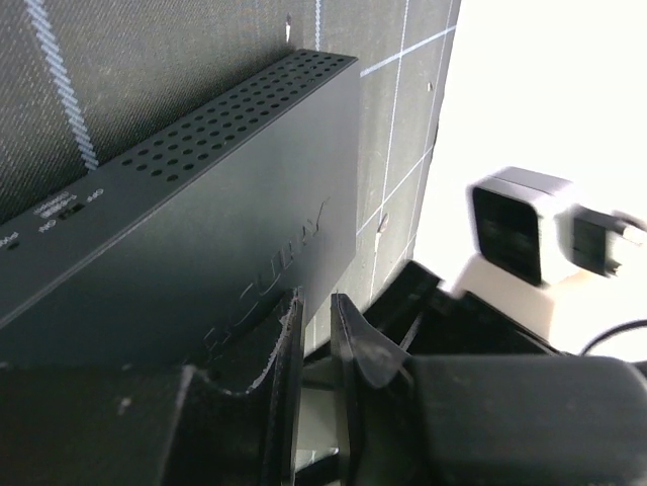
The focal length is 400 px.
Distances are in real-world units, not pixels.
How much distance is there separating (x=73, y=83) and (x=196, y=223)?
0.04m

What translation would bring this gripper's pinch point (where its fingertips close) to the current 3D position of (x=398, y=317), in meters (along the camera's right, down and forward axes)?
(0.037, 0.015, 0.032)

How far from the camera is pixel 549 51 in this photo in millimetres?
358

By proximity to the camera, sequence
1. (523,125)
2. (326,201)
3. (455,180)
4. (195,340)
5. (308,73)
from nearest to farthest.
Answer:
1. (195,340)
2. (308,73)
3. (326,201)
4. (523,125)
5. (455,180)

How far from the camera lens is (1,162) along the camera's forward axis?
0.243ft

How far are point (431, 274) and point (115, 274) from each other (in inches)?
5.73

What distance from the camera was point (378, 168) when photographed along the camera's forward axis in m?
0.27

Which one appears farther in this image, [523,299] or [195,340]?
[523,299]

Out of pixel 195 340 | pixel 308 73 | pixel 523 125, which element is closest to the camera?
pixel 195 340

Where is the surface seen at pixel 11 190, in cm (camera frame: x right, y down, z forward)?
(-6.2, -1.1, 7.7)

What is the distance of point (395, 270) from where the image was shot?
43.1 cm

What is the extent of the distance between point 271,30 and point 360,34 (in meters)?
0.07

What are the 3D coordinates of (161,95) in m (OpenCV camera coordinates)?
(-0.042, -0.038, 0.101)

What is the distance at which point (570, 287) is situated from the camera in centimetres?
16.1

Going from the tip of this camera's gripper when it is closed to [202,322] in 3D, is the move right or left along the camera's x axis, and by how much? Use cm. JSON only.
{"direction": "left", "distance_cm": 2.8}

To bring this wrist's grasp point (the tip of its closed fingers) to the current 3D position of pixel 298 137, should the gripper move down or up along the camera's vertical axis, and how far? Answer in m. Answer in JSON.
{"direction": "up", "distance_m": 0.050}

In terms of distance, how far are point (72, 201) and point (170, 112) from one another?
0.04 meters

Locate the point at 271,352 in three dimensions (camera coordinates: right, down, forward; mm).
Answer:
(-11, 23, 84)

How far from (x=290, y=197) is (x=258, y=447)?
0.267ft

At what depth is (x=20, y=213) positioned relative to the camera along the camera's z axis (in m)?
0.08

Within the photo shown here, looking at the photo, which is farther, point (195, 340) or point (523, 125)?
point (523, 125)

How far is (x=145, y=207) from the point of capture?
79mm

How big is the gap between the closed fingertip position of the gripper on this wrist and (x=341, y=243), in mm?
40

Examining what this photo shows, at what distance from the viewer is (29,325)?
6.2 centimetres

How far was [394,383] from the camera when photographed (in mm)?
41

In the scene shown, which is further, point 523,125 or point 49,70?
point 523,125
